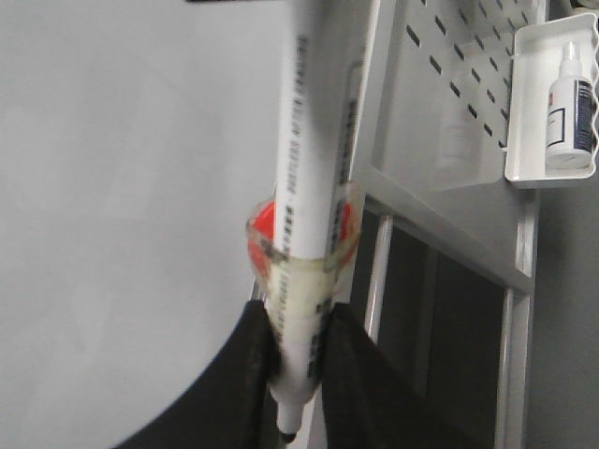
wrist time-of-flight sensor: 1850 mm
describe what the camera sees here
A long white object with a dark lower part is close to the camera in front of a pale grey surface, with something red behind it and a small bottle in a white tray at upper right.

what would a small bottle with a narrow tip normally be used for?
It's normally used to hold a liquid and dispense it in small amounts.

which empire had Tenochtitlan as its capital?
the Aztec Empire

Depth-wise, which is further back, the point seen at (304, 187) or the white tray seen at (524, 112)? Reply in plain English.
It's the white tray.

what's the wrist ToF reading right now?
The wrist time-of-flight sensor reads 1850 mm.

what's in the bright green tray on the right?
That tray is white, not green; it has a small bottle in it.

